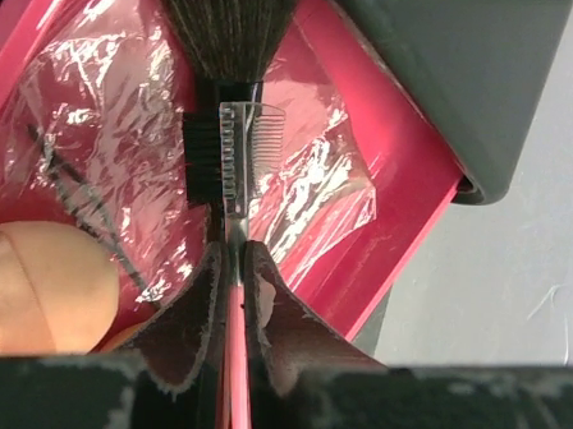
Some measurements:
> In terms of depth, which comes first from the camera: pixel x=22, y=139 or pixel x=325, y=341? Tell me briefly.
Looks like pixel x=325, y=341.
> Need depth of pixel x=502, y=101 from the camera. [millimetres] Tell me briefly.
The depth is 168 millimetres.
> farther from camera: pixel x=502, y=81 or pixel x=449, y=18? Tell me briefly.
Pixel x=502, y=81 is the farther one.
> Need depth of pixel x=315, y=115 from the camera. [millimetres] Tell me briefly.
178 millimetres.
